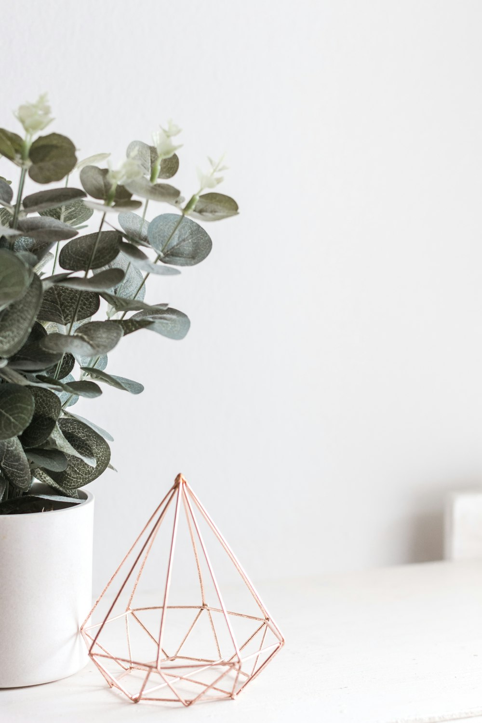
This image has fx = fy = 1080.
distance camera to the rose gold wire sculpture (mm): 974
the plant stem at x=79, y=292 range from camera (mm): 776
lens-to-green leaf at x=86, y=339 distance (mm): 738
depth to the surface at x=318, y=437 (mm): 1168
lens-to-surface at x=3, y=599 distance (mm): 788
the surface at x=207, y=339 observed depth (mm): 1109
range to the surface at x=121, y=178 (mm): 707
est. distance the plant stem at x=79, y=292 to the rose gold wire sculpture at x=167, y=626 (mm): 354
